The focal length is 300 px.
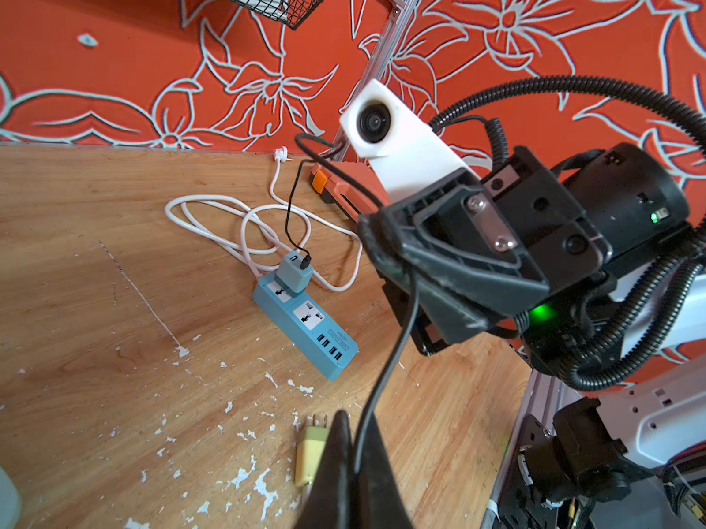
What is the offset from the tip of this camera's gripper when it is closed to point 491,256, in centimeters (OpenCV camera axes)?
(6.1, -5.1, 3.4)

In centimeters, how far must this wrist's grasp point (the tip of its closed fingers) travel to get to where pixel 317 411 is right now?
28.3

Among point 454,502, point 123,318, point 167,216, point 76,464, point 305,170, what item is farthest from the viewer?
point 305,170

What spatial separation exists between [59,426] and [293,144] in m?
0.700

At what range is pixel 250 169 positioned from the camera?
62.3cm

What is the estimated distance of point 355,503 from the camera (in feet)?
0.229

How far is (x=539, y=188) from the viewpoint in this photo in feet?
0.446

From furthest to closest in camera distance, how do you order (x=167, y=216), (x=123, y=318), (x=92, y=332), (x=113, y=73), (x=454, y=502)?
(x=113, y=73)
(x=167, y=216)
(x=454, y=502)
(x=123, y=318)
(x=92, y=332)

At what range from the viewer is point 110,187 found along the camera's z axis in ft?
1.389

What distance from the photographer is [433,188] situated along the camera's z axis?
13.8 centimetres

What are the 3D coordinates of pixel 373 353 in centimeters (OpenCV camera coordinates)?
(3.1, 12.4, 45.0)

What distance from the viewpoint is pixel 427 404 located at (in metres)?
0.434

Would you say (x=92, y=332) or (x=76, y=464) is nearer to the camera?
(x=76, y=464)

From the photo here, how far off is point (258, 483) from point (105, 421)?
143mm

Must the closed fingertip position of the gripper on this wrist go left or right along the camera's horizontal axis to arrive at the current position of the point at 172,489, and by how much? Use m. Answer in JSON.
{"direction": "left", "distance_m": 0.150}

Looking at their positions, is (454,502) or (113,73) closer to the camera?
(454,502)

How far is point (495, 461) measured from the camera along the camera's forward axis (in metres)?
0.423

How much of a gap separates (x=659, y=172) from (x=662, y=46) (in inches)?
21.51

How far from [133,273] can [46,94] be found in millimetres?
290

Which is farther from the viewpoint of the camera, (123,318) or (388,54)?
(388,54)

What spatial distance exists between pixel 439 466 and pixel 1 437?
0.419 meters

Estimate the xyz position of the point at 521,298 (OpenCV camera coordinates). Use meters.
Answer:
(0.070, 0.013, 0.124)

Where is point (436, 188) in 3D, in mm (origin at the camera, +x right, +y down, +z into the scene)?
(39, -34, 138)

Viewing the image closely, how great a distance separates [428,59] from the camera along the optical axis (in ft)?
2.284

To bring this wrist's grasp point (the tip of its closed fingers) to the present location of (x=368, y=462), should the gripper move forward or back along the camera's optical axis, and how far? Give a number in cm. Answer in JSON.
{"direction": "back", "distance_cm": 2.4}

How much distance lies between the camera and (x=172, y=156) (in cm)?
53.2

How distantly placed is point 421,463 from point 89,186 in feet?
1.833
